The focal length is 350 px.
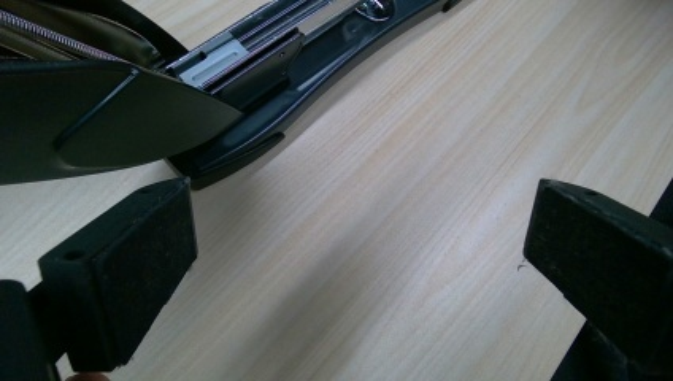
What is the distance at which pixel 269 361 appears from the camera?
148 mm

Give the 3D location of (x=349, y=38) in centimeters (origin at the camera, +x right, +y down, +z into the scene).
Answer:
(0.7, -8.0, 18.2)

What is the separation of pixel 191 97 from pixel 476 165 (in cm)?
14.5

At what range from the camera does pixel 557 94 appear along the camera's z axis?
205mm

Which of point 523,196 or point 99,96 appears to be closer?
point 99,96

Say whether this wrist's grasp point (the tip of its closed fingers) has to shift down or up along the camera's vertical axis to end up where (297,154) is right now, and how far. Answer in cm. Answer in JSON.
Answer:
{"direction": "up", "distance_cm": 2.0}

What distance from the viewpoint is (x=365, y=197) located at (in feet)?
0.57

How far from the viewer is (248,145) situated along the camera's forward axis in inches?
6.40

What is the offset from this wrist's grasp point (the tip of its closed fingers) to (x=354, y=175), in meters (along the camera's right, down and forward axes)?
(-0.001, -0.010, 0.064)

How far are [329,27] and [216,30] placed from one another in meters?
0.07

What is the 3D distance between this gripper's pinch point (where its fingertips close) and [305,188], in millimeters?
64

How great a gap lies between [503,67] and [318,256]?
0.515ft

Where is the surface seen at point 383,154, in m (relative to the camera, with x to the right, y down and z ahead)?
(0.024, -0.019, 0.180)

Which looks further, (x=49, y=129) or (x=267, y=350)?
(x=267, y=350)

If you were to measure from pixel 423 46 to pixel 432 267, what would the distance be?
127 millimetres

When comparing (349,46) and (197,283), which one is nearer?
(197,283)

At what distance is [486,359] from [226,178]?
14.9cm

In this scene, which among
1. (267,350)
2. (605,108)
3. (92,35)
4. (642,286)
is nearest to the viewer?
(642,286)

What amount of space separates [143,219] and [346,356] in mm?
115

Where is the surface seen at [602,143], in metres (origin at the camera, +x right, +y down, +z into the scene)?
(0.155, -0.027, 0.199)

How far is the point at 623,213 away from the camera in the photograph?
0.07 meters

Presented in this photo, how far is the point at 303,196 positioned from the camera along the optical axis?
16.9cm

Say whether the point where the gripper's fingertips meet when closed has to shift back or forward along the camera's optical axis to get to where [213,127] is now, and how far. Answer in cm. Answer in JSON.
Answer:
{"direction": "forward", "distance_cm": 1.9}

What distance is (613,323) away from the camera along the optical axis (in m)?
0.07

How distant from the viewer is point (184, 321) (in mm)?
148

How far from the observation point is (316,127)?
0.18 m

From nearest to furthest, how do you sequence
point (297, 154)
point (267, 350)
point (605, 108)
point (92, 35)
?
point (92, 35)
point (267, 350)
point (297, 154)
point (605, 108)
